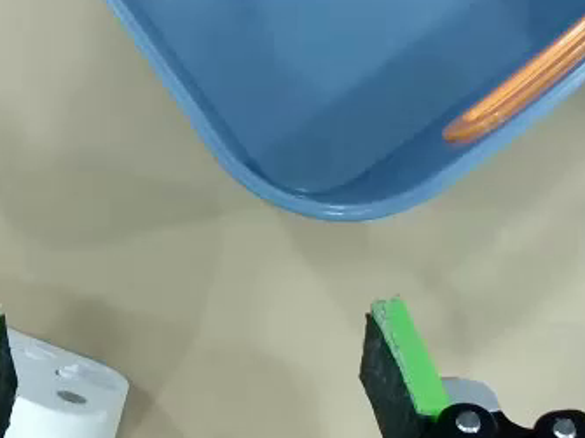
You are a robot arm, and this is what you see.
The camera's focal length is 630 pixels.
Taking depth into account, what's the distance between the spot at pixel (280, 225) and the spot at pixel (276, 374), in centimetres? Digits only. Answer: 5.9
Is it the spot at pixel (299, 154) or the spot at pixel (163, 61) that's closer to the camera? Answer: spot at pixel (163, 61)
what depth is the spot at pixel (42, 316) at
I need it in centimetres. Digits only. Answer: 24.2
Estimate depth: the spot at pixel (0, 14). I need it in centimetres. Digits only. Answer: 23.9
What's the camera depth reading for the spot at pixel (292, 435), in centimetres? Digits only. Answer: 25.0
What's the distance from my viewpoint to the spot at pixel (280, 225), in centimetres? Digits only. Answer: 24.8
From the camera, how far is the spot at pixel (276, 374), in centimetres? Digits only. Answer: 24.9
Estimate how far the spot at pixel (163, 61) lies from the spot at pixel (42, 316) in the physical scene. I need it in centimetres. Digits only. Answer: 14.0
